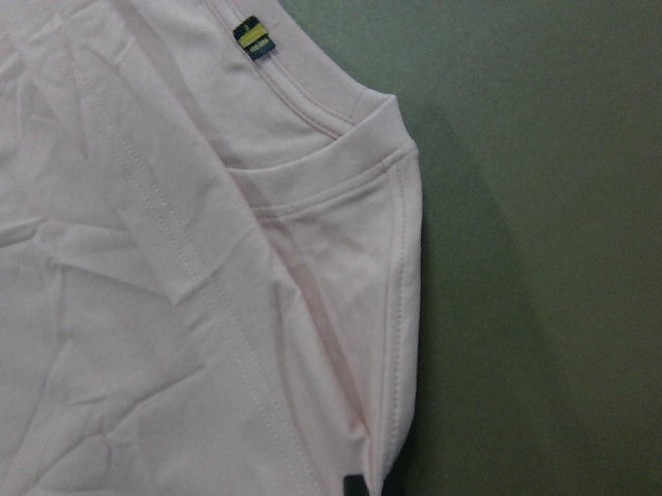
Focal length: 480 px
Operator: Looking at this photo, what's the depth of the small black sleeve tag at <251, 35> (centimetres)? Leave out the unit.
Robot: 20
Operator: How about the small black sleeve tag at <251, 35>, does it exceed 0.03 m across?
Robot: Nope
